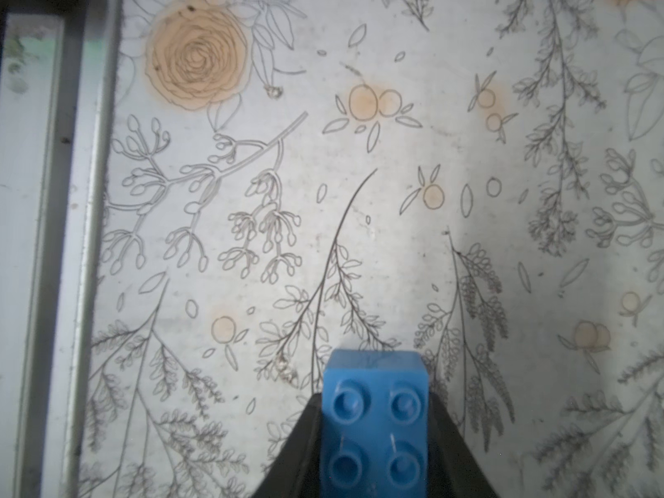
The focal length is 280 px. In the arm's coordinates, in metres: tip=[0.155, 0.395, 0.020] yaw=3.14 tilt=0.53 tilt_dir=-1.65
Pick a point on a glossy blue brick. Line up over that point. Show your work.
Glossy blue brick: at (376, 434)
Where the gripper would land: (375, 408)
Gap right in the picture ≈ 0.000 m
Gap up in the picture ≈ 0.000 m
Picture right, in the arm's axes = (cos(yaw), sin(yaw)) = (cos(3.14), sin(3.14)) = (-1.000, 0.002)
Picture up, in the arm's axes = (-sin(yaw), cos(yaw)) = (-0.002, -1.000)
Move = gap right × picture right + gap up × picture up = 0.000 × (-1.000, 0.002) + 0.000 × (-0.002, -1.000) = (0.000, 0.000) m
Goal = tip + move = (0.155, 0.395) + (0.000, 0.000) = (0.155, 0.395) m
Length of the move = √(0.000² + 0.000²) = 0.000 m
Lined up already (within 0.02 m)? 0.000 < 0.02, so yes
